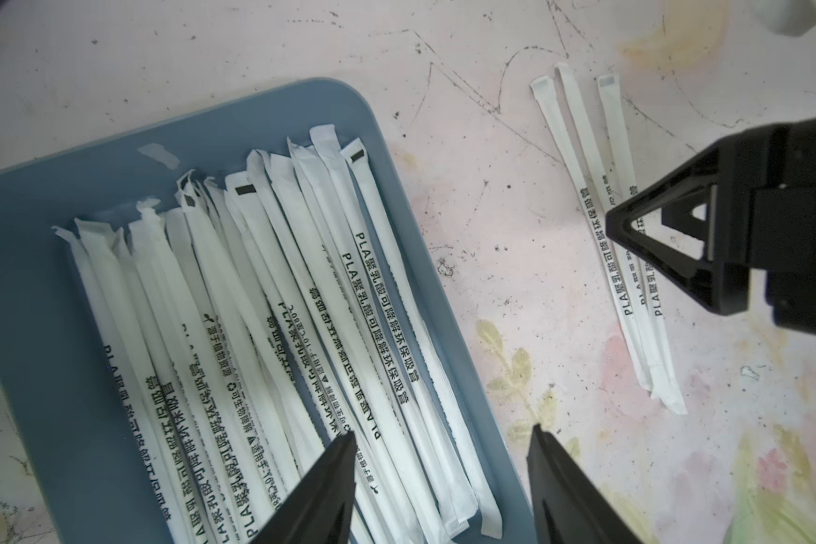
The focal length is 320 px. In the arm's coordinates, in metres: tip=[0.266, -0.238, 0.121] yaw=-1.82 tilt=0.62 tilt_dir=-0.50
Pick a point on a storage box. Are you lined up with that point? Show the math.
Storage box: at (73, 170)
Spot straight below the gripper: (417, 387)
Gap right in the picture ≈ -0.164 m
Gap up in the picture ≈ 0.103 m
Picture right, in the arm's axes = (cos(yaw), sin(yaw)) = (cos(-1.82), sin(-1.82)) = (-0.247, -0.969)
Picture up, in the arm's axes = (-sin(yaw), cos(yaw)) = (0.969, -0.247)
Move = gap right × picture right + gap up × picture up = -0.164 × (-0.247, -0.969) + 0.103 × (0.969, -0.247) = (0.140, 0.133) m
Goal = tip + move = (0.266, -0.238) + (0.140, 0.133) = (0.406, -0.105) m
Length of the move = √(0.140² + 0.133²) = 0.193 m
Lined up (within 0.02 m)? 0.193 ≥ 0.02, so no
